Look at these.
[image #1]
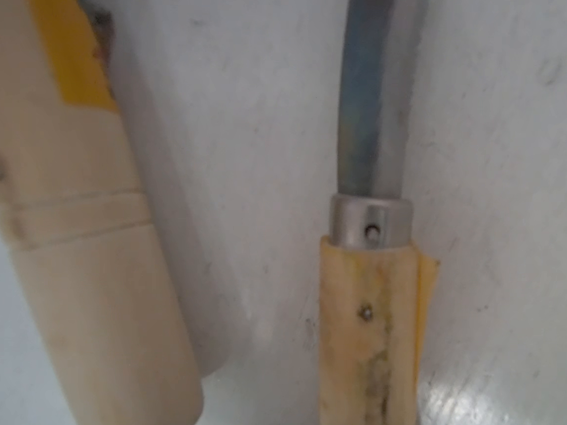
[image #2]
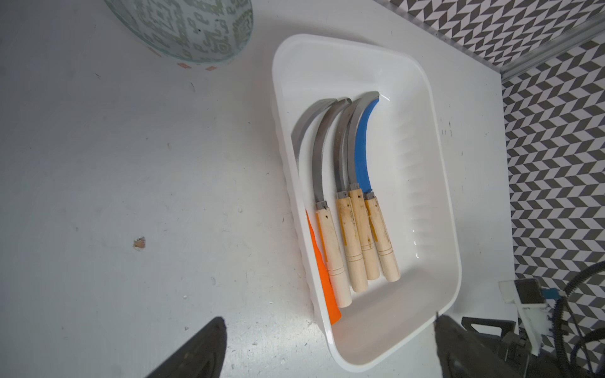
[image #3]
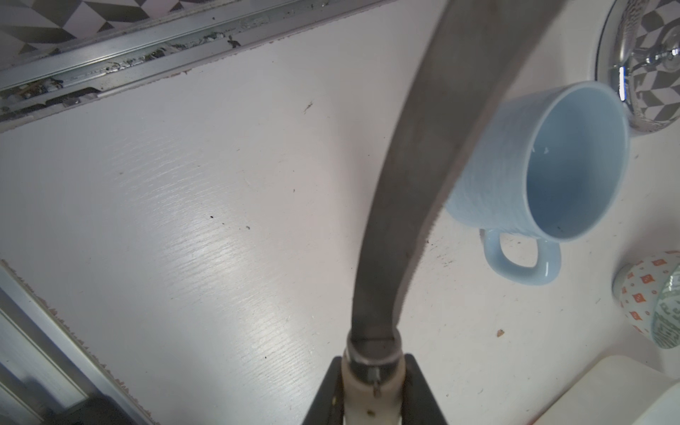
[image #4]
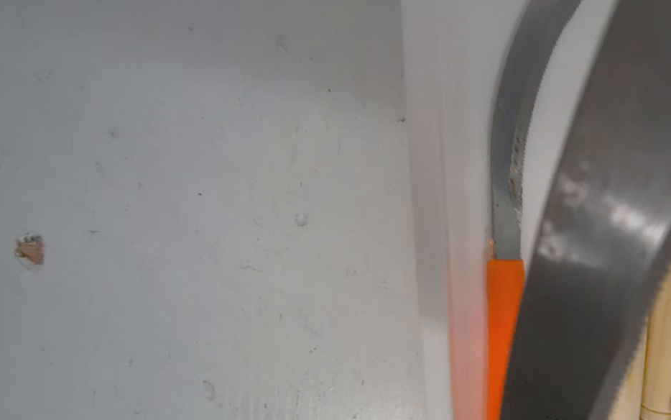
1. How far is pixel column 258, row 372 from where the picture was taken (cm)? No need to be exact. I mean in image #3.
The depth is 22cm.
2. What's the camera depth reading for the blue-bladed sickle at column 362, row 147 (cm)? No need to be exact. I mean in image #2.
About 34cm.
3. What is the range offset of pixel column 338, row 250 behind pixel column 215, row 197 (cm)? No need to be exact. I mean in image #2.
Pixel column 338, row 250 is farther by 6cm.
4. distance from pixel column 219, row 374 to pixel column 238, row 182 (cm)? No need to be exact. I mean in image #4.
Best guess: 8cm.
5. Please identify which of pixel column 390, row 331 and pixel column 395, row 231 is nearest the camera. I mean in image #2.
Pretty sure it's pixel column 390, row 331.
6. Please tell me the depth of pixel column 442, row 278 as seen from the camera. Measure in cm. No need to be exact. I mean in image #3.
About 25cm from the camera.
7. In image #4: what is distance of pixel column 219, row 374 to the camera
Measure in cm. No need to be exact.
Maybe 23cm.
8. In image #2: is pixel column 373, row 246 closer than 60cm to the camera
Yes
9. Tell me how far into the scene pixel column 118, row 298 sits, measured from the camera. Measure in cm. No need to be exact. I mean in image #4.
The camera is 23cm from pixel column 118, row 298.
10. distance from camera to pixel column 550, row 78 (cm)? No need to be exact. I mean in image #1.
Pixel column 550, row 78 sits about 6cm away.
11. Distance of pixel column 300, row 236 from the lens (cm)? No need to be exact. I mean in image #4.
Maybe 22cm.
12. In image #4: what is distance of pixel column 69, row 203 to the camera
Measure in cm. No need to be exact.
It's 23cm away.
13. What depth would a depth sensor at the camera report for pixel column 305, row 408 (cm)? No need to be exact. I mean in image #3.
About 24cm.
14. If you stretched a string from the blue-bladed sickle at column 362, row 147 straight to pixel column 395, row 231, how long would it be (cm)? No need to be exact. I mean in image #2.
Approximately 15cm.
